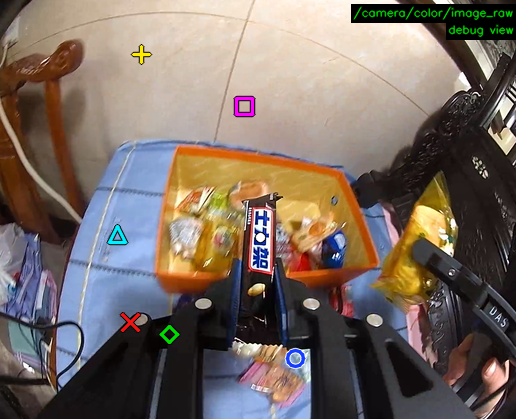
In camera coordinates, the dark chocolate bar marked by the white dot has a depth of 13 cm.
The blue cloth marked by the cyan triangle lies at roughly 31 cm from the camera.
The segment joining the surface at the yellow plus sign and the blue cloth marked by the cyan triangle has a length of 35 cm.
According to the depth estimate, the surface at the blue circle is 28 cm from the camera.
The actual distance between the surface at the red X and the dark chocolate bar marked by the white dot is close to 9 cm.
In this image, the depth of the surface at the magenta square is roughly 40 cm.
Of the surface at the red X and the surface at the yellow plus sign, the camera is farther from the surface at the yellow plus sign.
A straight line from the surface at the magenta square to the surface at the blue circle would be 49 cm long.
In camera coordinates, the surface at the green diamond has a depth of 6 cm.
